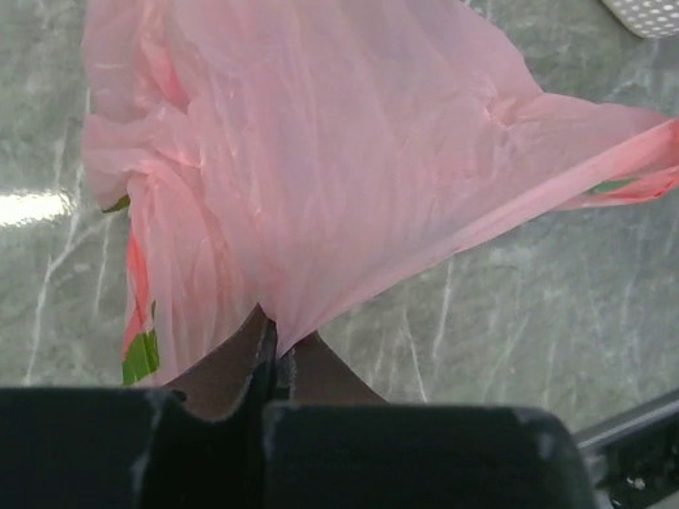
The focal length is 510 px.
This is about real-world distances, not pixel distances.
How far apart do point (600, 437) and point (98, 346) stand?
0.449 m

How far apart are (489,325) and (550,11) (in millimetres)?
302

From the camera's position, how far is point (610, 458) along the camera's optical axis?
0.497 metres

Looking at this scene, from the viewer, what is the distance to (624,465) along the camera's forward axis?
498 millimetres

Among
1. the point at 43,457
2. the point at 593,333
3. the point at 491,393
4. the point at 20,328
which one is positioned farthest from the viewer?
the point at 593,333

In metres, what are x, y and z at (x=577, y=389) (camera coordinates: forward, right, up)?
(0.485, 0.219, -0.124)

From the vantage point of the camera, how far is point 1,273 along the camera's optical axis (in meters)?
0.278

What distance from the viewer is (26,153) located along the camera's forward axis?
0.285m

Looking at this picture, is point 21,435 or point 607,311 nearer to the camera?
point 21,435

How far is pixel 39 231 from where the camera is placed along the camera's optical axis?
287 mm

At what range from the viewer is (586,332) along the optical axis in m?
0.492

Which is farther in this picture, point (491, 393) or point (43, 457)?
point (491, 393)

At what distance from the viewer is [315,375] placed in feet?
0.289

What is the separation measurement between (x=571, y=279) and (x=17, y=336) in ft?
1.472

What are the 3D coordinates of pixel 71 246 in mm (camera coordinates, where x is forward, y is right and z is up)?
(295, -160, 5)

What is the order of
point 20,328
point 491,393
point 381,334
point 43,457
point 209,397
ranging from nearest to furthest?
point 43,457 → point 209,397 → point 20,328 → point 381,334 → point 491,393

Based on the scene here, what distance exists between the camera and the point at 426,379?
408mm

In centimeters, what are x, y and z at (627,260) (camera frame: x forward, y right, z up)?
(52.3, 28.5, -0.6)

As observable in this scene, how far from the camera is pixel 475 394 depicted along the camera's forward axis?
16.94 inches

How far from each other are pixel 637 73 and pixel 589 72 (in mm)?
74

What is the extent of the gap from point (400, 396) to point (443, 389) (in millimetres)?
41

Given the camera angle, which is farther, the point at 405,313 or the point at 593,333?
the point at 593,333

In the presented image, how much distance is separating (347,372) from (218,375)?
0.022 m
